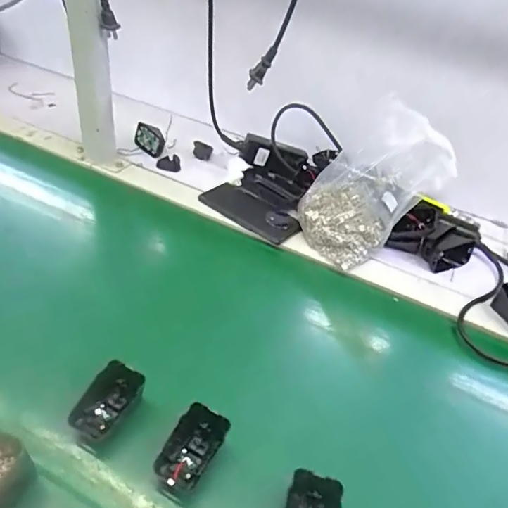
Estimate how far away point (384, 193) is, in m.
0.559
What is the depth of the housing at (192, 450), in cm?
40.7
